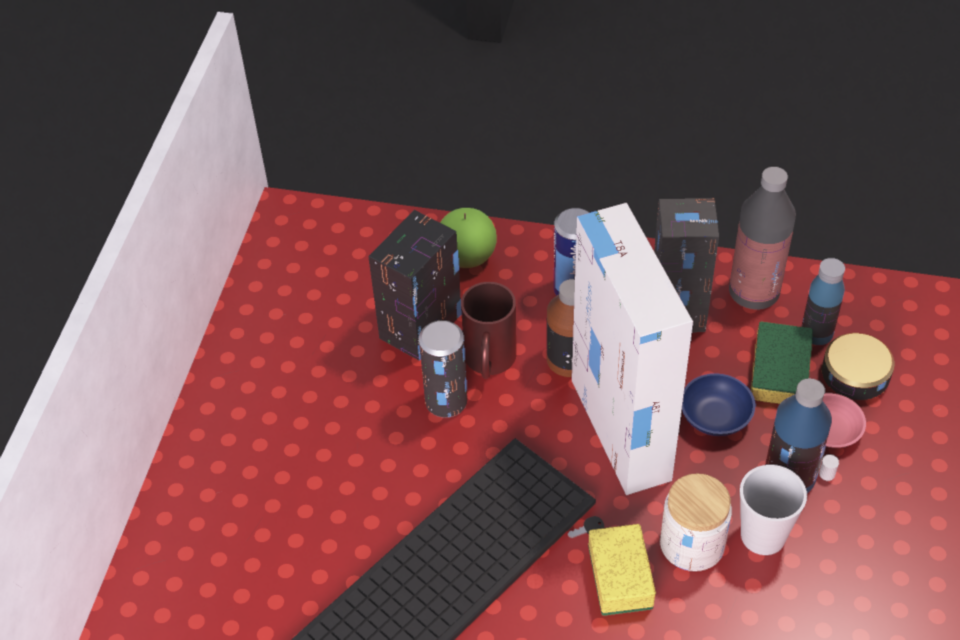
the keyboard at (459, 554) depth from viewpoint (cm) = 170
spatial distance the box at (689, 252) to the spot at (731, 208) (cm) = 121
camera-nearest of the spot at (800, 244) and the sponge at (621, 570) = sponge at (621, 570)
the box at (689, 252) observed depth (cm) = 179
the spot at (549, 217) farther than the spot at (778, 509) by (cm) = 125
